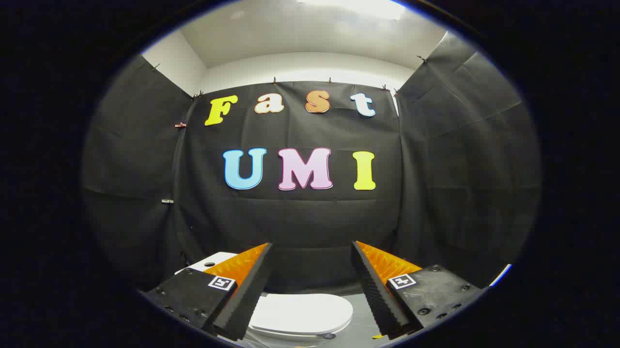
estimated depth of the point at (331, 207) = 1004mm
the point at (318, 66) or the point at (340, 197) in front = the point at (340, 197)
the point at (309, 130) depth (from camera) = 1148mm
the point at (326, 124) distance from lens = 1178mm
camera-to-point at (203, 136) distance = 1033mm
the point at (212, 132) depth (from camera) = 1055mm
